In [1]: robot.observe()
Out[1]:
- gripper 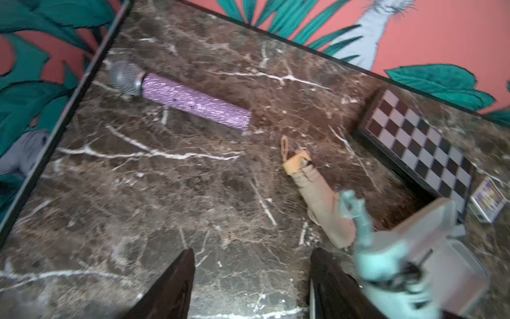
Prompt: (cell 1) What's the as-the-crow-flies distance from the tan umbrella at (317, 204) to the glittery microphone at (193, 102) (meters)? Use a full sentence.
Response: A straight line from the tan umbrella at (317, 204) to the glittery microphone at (193, 102) would be 0.266 metres long.

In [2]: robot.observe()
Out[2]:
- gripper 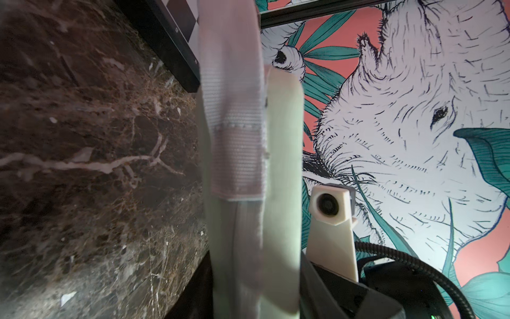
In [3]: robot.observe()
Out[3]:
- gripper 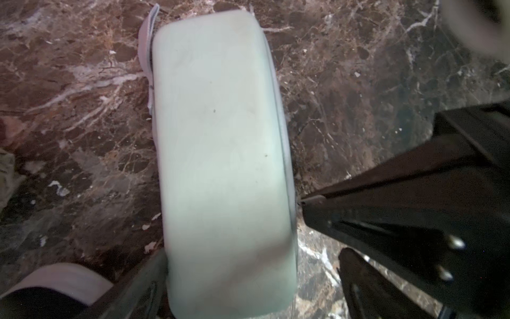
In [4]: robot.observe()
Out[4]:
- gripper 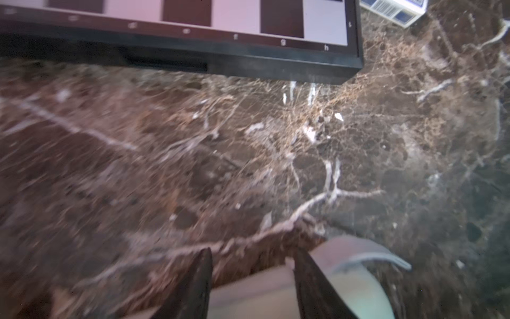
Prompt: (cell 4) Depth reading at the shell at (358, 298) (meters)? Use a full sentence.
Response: The distance between the lens and the shell at (358, 298) is 0.109 metres.

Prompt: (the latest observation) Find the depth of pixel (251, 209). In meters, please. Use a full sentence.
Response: The depth of pixel (251, 209) is 0.135 metres.

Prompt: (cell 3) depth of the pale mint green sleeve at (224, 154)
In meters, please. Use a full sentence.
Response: The distance between the camera and the pale mint green sleeve at (224, 154) comes out to 0.099 metres.

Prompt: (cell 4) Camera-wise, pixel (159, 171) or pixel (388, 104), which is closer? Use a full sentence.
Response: Comparing pixel (159, 171) with pixel (388, 104), the nearer to the camera is pixel (159, 171).

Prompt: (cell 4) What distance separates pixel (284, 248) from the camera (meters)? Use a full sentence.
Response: As far as I can tell, pixel (284, 248) is 0.135 metres from the camera.

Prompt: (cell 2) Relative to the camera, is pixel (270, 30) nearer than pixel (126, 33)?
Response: no

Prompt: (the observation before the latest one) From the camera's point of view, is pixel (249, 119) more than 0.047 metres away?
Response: yes

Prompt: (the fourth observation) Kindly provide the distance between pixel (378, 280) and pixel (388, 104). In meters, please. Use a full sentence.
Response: A string stretched from pixel (378, 280) to pixel (388, 104) would measure 0.142 metres.

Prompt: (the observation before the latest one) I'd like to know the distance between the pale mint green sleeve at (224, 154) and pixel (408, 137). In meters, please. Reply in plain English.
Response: Straight-line distance, the pale mint green sleeve at (224, 154) to pixel (408, 137): 0.235 metres.

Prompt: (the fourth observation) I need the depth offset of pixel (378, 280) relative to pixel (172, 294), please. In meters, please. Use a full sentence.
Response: With pixel (172, 294) set to zero depth, pixel (378, 280) sits at 0.078 metres.

